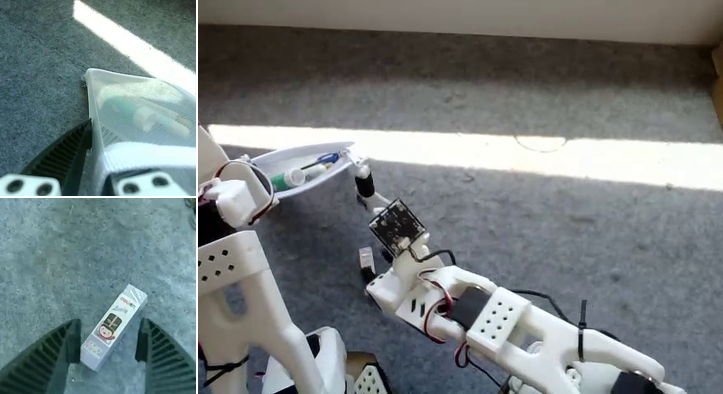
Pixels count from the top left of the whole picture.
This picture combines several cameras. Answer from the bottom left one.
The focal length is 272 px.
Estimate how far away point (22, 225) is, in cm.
24.2
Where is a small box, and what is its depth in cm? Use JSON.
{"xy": [118, 314], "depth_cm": 17.8}
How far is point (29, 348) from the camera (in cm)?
10.4
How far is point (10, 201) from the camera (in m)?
0.256
